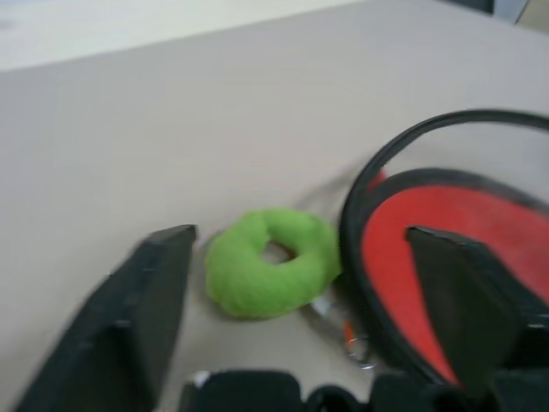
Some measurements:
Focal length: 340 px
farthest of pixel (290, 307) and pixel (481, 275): pixel (290, 307)
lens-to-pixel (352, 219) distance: 160 mm
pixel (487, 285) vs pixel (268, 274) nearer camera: pixel (487, 285)
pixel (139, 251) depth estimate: 76 mm
